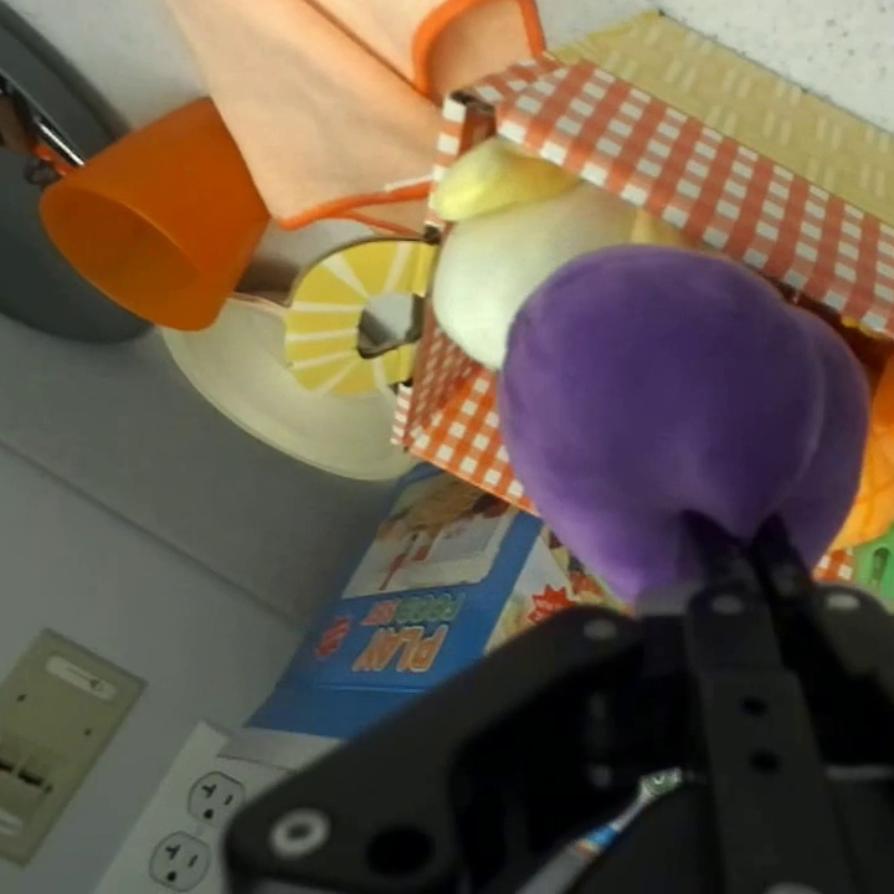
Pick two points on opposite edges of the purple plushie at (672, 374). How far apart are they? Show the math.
Real size ≈ 5.6 cm
Opposite edges: (632, 245), (724, 535)
Size in the image = √((724 - 632)² + (535 - 245)²) = 304 px
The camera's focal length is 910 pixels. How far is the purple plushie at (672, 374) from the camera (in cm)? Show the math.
Depth = focal length · real size / size in the image = 910 · 5.6 / 304 = 16.8 cm
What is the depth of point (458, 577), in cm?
43.8
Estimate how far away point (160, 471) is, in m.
0.61
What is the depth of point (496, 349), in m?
0.23
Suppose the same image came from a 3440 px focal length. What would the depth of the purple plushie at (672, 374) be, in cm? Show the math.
Depth = focal length · real size / size in the image = 3440 · 5.6 / 304 = 63.4 cm
